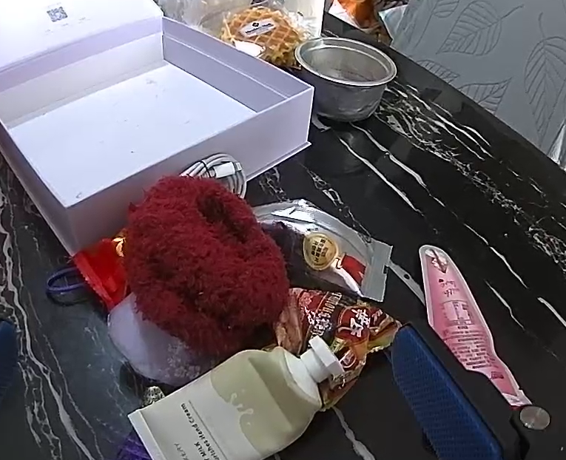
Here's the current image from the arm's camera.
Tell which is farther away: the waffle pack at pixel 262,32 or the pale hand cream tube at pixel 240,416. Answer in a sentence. As for the waffle pack at pixel 262,32 and the pale hand cream tube at pixel 240,416, the farther away is the waffle pack.
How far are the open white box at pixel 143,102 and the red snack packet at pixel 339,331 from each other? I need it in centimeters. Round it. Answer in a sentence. distance from the open white box at pixel 143,102 to the red snack packet at pixel 339,331 is roughly 32 cm
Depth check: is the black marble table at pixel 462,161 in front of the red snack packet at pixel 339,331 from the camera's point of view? no
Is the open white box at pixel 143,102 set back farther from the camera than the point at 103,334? yes
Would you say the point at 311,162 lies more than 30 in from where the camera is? no
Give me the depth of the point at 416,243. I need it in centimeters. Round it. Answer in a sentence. Seen from the camera, the point at 416,243 lies at a depth of 33 cm.
